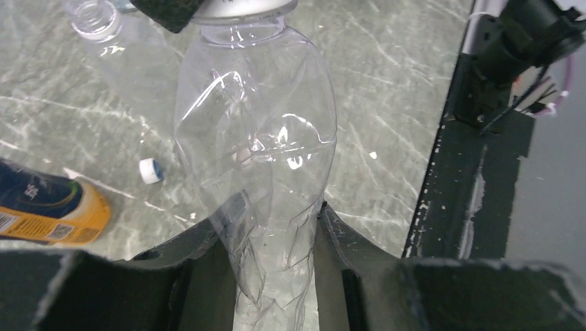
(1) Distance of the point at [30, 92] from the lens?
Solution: Maybe 39.9 centimeters.
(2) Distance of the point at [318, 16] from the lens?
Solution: Maybe 46.2 centimeters.
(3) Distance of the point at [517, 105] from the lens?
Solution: Maybe 42.5 centimeters.
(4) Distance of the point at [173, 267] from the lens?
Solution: Maybe 6.0 centimeters.
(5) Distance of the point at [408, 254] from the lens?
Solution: Maybe 36.3 centimeters.
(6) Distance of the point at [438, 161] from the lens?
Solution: Maybe 40.1 centimeters.
